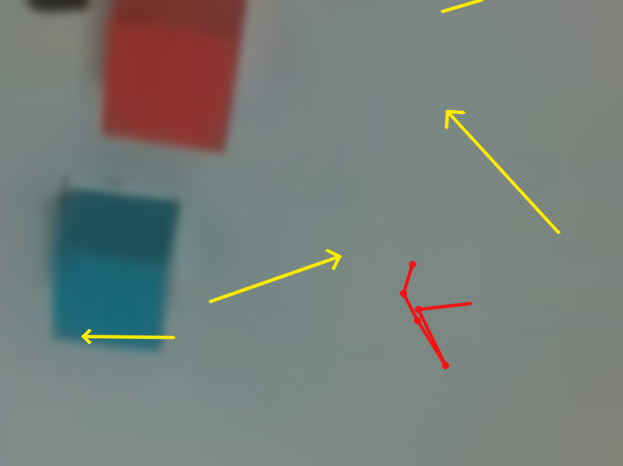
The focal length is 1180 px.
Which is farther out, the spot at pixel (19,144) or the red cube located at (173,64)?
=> The farther one is the spot at pixel (19,144).
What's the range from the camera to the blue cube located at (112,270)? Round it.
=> The camera is 40 cm from the blue cube located at (112,270).
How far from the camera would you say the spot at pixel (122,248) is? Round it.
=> Its depth is about 40 cm.
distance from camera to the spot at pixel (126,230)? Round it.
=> It's roughly 41 cm from the lens.
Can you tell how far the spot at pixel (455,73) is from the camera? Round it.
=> 39 cm, roughly.
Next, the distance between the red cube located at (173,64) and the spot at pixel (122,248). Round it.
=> They're about 8 cm apart.
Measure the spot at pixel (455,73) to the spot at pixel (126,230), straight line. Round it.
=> approx 12 cm
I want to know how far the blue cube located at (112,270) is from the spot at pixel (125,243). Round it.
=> Roughly 1 cm in a straight line.
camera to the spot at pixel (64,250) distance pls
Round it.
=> Depth: 40 cm.
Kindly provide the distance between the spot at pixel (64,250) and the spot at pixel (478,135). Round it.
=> The distance is about 15 cm.
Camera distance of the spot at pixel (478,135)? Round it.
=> It's about 40 cm away.
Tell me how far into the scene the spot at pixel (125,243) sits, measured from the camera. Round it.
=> Somewhere near 40 cm.
